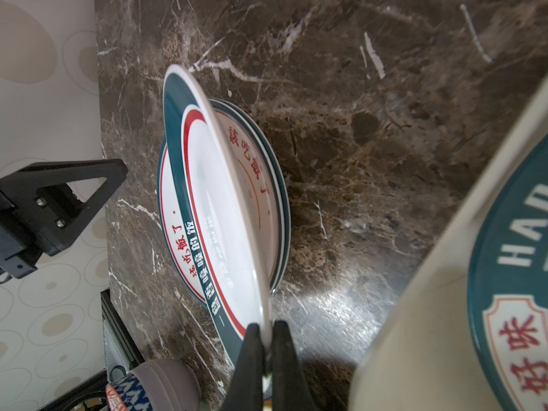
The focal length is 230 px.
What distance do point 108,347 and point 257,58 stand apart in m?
0.775

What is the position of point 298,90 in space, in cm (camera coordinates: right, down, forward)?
(1.7, -7.4, 15.8)

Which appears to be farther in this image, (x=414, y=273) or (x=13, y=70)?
(x=13, y=70)

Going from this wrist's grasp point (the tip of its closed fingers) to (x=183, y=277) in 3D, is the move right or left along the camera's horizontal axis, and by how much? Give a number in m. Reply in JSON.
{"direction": "left", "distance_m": 0.096}

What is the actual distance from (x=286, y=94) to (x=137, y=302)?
0.458 meters

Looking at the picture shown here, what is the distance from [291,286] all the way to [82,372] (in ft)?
2.695

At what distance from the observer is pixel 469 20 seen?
102 millimetres

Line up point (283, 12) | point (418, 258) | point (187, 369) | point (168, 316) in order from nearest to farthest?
point (418, 258) < point (283, 12) < point (187, 369) < point (168, 316)

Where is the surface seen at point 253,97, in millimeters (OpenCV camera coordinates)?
(-16, -81, 183)

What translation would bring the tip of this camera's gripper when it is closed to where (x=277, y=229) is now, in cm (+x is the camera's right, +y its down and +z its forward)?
(0.5, -3.5, 5.6)

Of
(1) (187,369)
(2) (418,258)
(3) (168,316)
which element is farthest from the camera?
(3) (168,316)

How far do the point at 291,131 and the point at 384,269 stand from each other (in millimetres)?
104

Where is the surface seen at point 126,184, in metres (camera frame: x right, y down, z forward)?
(-0.248, -0.034, 0.382)

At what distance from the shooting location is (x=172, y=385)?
11.01 inches

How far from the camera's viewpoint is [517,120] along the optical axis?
0.097m

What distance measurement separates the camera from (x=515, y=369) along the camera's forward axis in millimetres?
95

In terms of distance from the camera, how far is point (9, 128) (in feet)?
1.260

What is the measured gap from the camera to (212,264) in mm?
178

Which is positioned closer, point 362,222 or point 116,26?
point 362,222

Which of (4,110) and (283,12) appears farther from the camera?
(4,110)

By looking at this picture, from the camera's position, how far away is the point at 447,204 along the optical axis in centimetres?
11.6

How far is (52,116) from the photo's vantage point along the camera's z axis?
0.419m

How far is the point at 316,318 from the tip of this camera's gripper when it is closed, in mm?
93

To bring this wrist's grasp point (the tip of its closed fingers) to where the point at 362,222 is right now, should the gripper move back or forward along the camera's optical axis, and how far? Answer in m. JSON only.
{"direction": "forward", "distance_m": 0.049}

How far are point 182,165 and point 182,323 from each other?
239 mm

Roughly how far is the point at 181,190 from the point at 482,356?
0.204 metres

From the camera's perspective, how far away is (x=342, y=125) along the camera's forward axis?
0.468 ft
